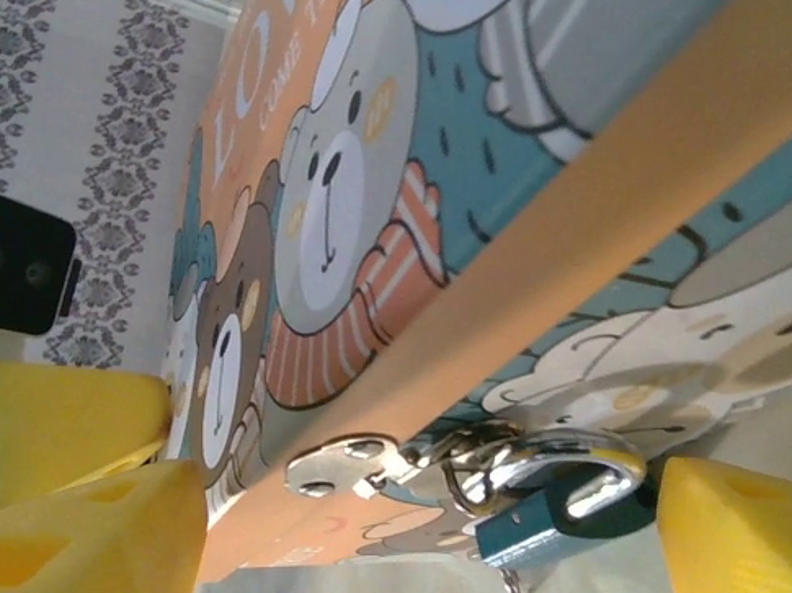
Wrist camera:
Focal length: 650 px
Query: What's the depth of the padlock at column 539, row 531 in this frame (cm)? A rough figure will do. Leave out the unit.
Result: 10
Query: Tell me if the tool tip is pointed at the padlock at column 539, row 531 with no more than 3.3 cm of miss.
Result: Yes.
